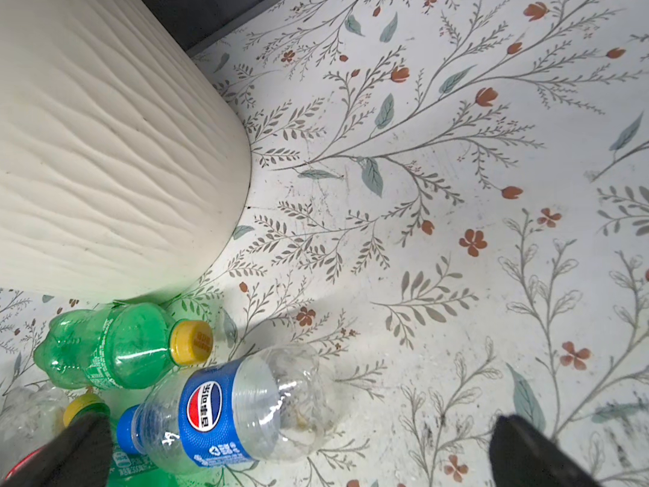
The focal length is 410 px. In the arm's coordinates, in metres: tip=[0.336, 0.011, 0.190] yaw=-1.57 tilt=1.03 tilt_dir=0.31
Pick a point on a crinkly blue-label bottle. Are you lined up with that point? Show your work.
Crinkly blue-label bottle: at (232, 416)
Where the gripper would land if lowered vertically: (436, 435)
Error right in the image: about -0.103 m
Error up in the image: about 0.010 m
Image right, in the arm's axes = (cos(yaw), sin(yaw)) = (cos(-1.57), sin(-1.57)) = (0.001, -1.000)
Image up, in the arm's axes = (-sin(yaw), cos(yaw)) = (1.000, 0.001)
Move = error right * image right + error up * image up = -0.103 * (0.001, -1.000) + 0.010 * (1.000, 0.001) = (0.010, 0.103) m
New position = tip + move = (0.336, 0.011) + (0.010, 0.103) = (0.346, 0.114) m
Distance to move = sqrt(0.010^2 + 0.103^2) = 0.103 m
Lined up (within 0.02 m)? 0.103 >= 0.02, so no
